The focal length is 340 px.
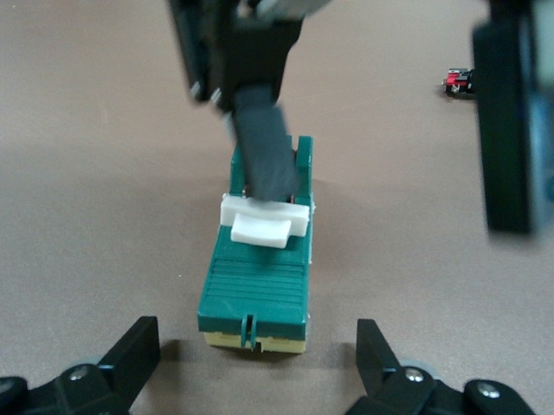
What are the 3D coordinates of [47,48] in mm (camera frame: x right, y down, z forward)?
(-281, -197, 402)

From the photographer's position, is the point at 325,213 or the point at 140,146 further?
the point at 140,146

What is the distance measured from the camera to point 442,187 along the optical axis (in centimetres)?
22.6

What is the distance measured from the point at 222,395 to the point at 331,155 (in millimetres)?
175

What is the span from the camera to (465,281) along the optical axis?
0.174 metres

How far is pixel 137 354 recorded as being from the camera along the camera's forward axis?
128 mm

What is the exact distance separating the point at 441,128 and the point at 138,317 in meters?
0.262

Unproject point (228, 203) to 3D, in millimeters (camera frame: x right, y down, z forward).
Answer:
(-24, -3, 153)

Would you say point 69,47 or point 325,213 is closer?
point 325,213

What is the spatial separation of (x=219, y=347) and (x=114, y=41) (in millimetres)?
426

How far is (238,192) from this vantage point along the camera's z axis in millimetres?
173

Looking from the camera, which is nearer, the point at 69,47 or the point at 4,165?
the point at 4,165

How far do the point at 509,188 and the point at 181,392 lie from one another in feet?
0.459

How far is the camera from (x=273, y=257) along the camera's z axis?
0.488ft

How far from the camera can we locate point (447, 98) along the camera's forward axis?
1.033 feet

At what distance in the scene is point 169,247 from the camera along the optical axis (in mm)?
189

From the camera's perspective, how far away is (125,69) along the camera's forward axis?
1.181ft

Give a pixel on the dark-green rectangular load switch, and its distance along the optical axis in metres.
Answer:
(257, 295), 0.137 metres
